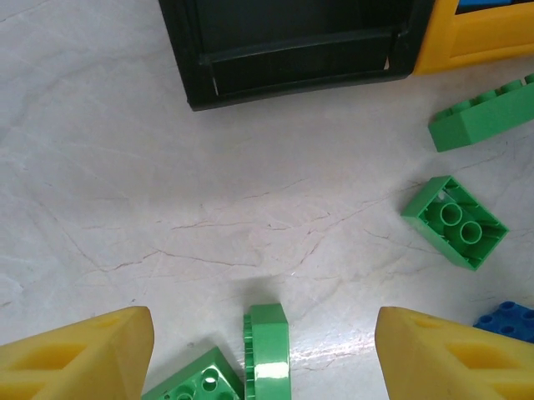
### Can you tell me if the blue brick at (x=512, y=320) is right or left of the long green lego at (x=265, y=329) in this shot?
Right.

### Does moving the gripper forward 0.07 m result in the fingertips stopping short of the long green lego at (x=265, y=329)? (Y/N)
N.

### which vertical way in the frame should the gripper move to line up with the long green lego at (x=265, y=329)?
Down.

